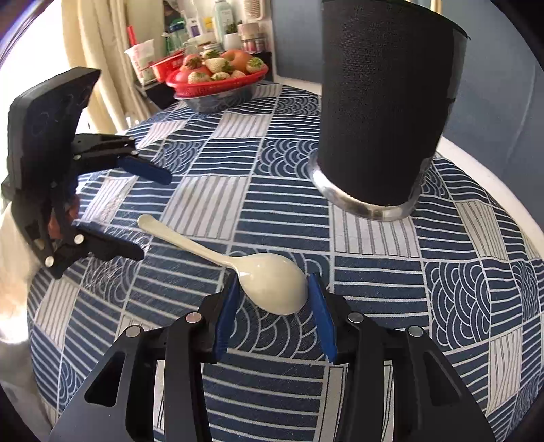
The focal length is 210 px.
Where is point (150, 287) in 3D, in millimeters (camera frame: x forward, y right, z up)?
(132, -90, -46)

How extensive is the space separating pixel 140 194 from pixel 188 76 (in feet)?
0.693

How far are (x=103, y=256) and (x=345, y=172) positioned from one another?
185 mm

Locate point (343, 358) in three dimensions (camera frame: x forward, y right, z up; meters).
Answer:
(0.062, 0.026, -0.048)

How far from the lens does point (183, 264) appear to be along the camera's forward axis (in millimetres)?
143

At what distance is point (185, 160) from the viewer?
0.736 ft

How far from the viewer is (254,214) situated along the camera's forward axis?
167mm

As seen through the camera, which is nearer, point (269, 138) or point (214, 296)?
point (214, 296)

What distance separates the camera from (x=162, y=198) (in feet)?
0.617

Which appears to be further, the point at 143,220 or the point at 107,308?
the point at 143,220

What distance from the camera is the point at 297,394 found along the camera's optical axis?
8.7 cm

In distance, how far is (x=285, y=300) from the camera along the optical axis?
108 mm

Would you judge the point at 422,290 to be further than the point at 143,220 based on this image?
No

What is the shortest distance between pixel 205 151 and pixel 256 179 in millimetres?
88

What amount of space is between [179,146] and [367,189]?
9.33 inches

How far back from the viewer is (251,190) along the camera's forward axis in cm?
18.3

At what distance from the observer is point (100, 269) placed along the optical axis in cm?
14.2
